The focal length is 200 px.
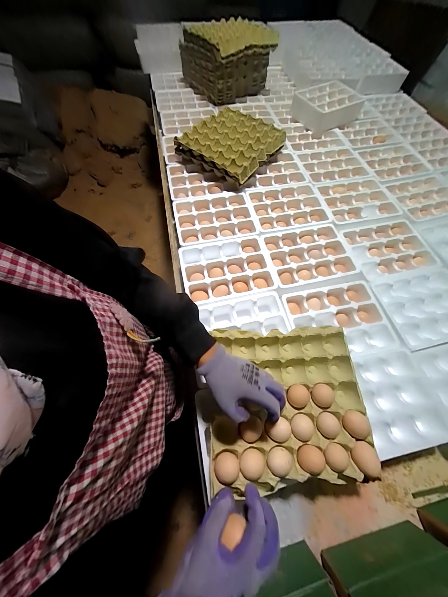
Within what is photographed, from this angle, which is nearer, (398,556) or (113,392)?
(113,392)

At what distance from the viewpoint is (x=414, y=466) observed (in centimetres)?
44.0

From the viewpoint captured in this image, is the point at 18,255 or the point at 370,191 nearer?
the point at 18,255

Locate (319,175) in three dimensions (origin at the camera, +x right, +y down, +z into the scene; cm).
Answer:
(36.0, -46.2, 74.7)

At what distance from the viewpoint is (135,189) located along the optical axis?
6.875 feet

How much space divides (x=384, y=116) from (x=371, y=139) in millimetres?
295

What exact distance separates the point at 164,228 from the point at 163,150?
1187mm

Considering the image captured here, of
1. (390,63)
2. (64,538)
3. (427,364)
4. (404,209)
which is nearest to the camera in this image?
(64,538)

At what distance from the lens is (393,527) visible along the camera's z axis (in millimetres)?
390

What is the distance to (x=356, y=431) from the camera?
36.4 centimetres

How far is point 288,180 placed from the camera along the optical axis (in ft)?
2.394

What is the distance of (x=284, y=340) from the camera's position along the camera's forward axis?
0.444 m

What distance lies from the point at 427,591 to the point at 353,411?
0.717 feet

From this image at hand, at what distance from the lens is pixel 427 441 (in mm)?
397

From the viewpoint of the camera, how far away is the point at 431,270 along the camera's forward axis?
1.864 feet

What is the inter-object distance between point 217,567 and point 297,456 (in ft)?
0.668

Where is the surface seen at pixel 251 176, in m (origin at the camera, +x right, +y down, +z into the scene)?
(0.095, -0.422, 0.685)

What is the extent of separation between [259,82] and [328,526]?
5.457 ft

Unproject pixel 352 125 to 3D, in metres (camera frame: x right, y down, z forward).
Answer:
(0.580, -0.782, 0.895)

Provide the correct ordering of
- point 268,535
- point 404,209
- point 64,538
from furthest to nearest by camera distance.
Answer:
point 404,209
point 268,535
point 64,538

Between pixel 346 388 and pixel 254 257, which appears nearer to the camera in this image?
pixel 346 388

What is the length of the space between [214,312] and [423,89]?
8.916 ft

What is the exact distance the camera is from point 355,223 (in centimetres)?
63.4
